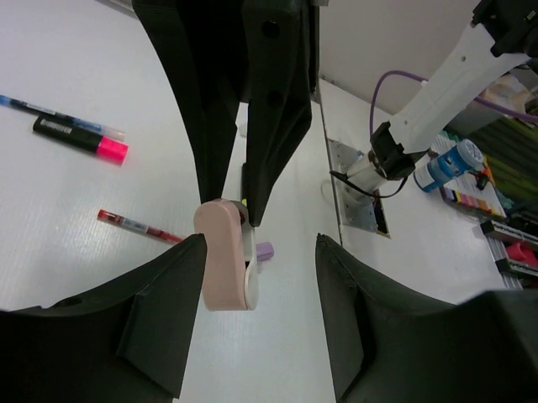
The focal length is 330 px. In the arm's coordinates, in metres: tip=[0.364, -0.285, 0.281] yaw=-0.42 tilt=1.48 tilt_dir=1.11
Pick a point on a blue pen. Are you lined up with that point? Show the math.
Blue pen: at (6, 101)
Where the gripper would land, going straight down: (231, 268)
Error right in the picture ≈ -0.224 m
Error up in the picture ≈ 0.251 m
Picture right, in the arm's axes = (cos(yaw), sin(yaw)) = (cos(-0.42), sin(-0.42)) = (0.913, -0.408)
Picture up, in the arm's axes = (-sin(yaw), cos(yaw)) = (0.408, 0.913)
Move = error right × picture right + error up × picture up = -0.224 × (0.913, -0.408) + 0.251 × (0.408, 0.913) = (-0.102, 0.321) m
Target = tip + move = (0.364, -0.285) + (-0.102, 0.321) = (0.262, 0.036) m
Distance to move = √((-0.102)² + 0.321²) = 0.337 m
Lined up (within 0.02 m)? 0.337 ≥ 0.02, so no
